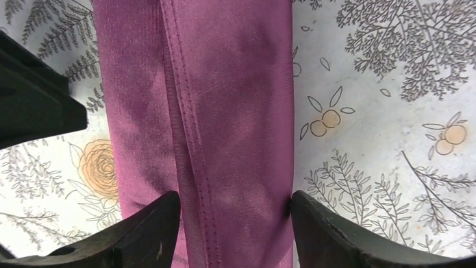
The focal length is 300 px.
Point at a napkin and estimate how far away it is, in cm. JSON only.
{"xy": [217, 96], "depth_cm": 13.4}
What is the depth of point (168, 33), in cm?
13.2
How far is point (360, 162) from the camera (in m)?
0.157
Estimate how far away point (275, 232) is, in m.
0.150
